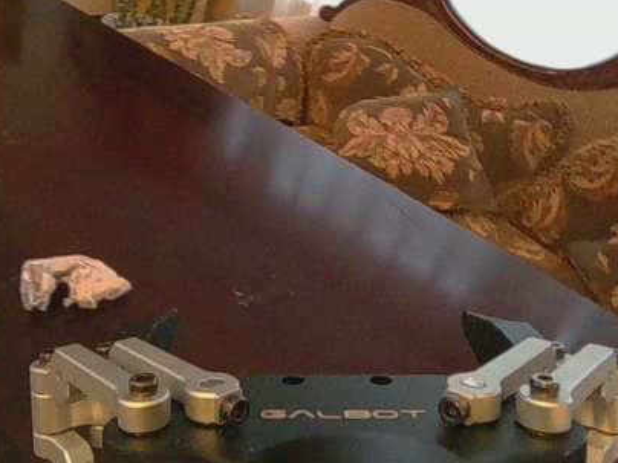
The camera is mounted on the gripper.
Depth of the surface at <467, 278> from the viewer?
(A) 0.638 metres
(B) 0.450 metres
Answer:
B
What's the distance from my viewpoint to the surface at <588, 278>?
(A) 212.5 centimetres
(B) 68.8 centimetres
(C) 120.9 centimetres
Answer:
C
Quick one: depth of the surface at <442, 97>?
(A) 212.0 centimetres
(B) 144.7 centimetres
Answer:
B
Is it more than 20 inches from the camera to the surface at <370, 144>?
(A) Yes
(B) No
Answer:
A
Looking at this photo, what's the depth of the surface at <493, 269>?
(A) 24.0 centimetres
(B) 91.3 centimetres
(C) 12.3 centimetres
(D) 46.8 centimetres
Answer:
D
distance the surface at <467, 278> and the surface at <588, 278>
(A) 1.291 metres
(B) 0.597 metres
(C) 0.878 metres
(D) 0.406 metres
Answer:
C
